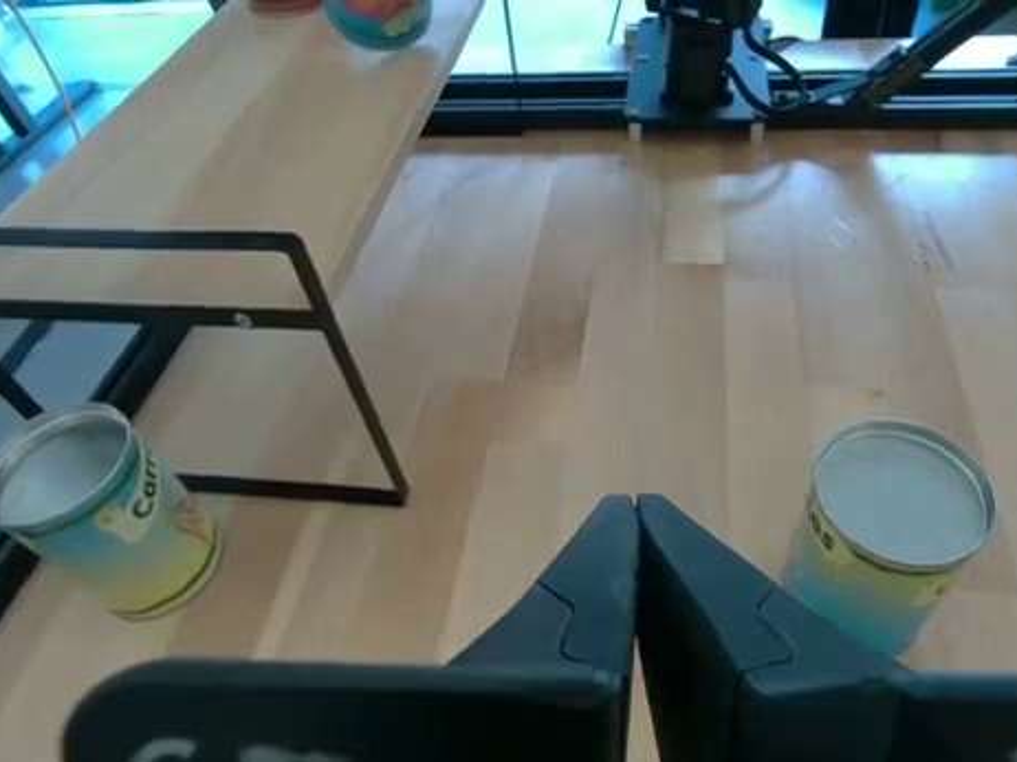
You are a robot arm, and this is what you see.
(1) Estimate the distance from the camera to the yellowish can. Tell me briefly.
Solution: About 12.0 inches.
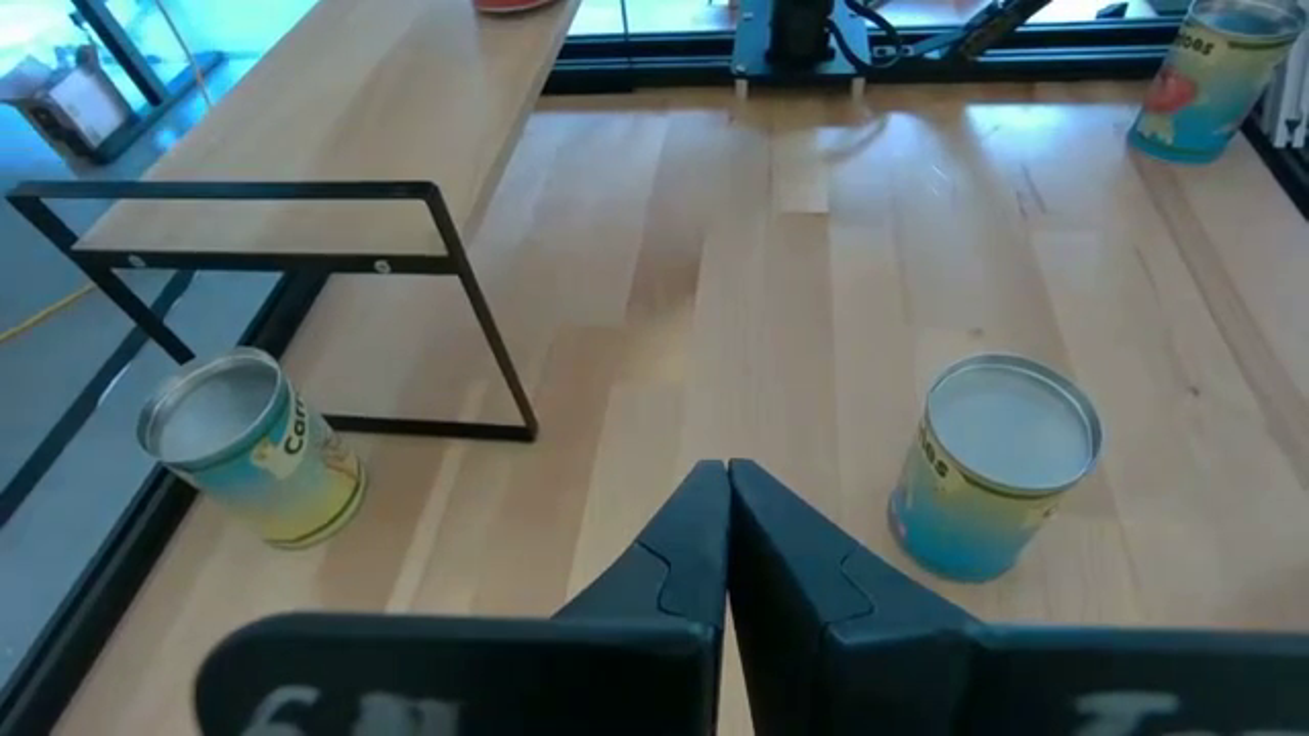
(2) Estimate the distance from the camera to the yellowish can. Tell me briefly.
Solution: About 12.1 inches.
